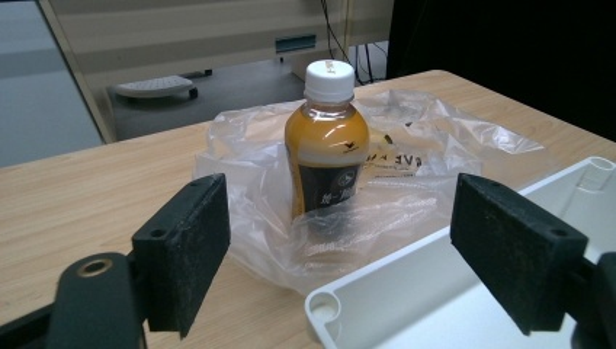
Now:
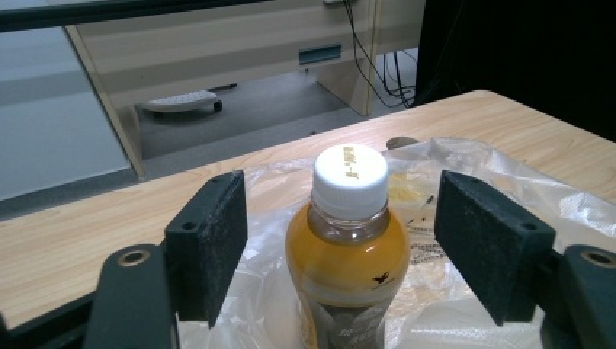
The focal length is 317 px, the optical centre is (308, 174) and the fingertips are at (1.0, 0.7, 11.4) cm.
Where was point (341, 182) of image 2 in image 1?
[324, 75]
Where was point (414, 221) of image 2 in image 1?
[376, 158]
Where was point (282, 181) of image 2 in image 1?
[273, 123]
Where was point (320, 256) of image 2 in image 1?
[309, 131]
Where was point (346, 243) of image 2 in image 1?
[326, 120]
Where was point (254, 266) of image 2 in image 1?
[258, 162]
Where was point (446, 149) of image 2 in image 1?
[401, 98]
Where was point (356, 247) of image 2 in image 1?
[333, 123]
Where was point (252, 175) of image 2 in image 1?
[246, 115]
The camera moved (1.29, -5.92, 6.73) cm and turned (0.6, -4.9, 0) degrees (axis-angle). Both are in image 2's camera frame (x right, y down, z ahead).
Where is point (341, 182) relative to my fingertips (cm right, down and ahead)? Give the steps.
Match in image 1: (324, 75)
Lens distortion: small
Corrected for the turn = (324, 75) rotated by (-0.6, 4.9, 0) degrees = (351, 78)
Disparity in y = 78 − 182 = -104 px
Pixels from centre = 78 − 174 = -96 px
Depth = (focal length × move down − pixels from centre × move ahead) / disparity = (317 × (-5.92) − (-96) × 6.73) / (-104) = (-1876.64 − (-646.08)) / (-104) = -1230.56 / (-104) = 11.8 cm
Right of the camera = (x − centre x) × depth / focal length = (341 − 308) × 11.8 / 317 = 1.2 cm
Down from the camera = (y − centre y) × depth / focal length = (182 − 174) × 11.8 / 317 = 0.3 cm
Offset = (right, down, depth) − fingertips = (1.2, 0.3, 11.8) − (1.0, 0.7, 11.4) = (0.2, -0.4, 0.4) cm
Between the fingers? maybe
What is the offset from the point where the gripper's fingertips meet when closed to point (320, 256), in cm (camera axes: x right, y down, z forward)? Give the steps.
Match in image 1: (309, 131)
Lens distortion: small
Corrected for the turn = (309, 131) rotated by (-0.6, 4.9, 0) degrees = (336, 134)
Disparity in y = 134 − 256 = -122 px
Pixels from centre = 134 − 174 = -40 px
Depth = (focal length × move down − pixels from centre × move ahead) / disparity = (317 × (-5.92) − (-40) × 6.73) / (-122) = (-1876.64 − (-269.2)) / (-122) = -1607.44 / (-122) = 13.2 cm
Right of the camera = (x − centre x) × depth / focal length = (320 − 308) × 13.2 / 317 = 0.5 cm
Down from the camera = (y − centre y) × depth / focal length = (256 − 174) × 13.2 / 317 = 3.4 cm
Offset = (right, down, depth) − fingertips = (0.5, 3.4, 13.2) − (1.0, 0.7, 11.4) = (-0.5, 2.7, 1.8) cm
Between the fingers? no
